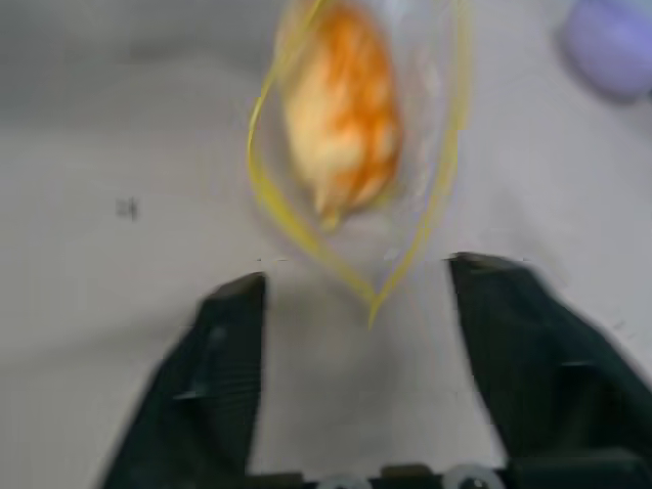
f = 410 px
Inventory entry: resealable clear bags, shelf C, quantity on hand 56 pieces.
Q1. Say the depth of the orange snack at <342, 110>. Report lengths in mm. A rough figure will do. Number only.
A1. 182

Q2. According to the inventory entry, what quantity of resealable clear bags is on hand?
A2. 56 pieces

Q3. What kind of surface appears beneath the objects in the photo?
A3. A plain, pale grey surface

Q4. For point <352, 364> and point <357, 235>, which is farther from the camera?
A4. point <357, 235>

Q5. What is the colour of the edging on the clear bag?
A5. Yellow

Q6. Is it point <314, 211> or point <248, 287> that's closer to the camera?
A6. point <248, 287>

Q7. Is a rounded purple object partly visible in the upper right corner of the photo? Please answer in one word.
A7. Yes

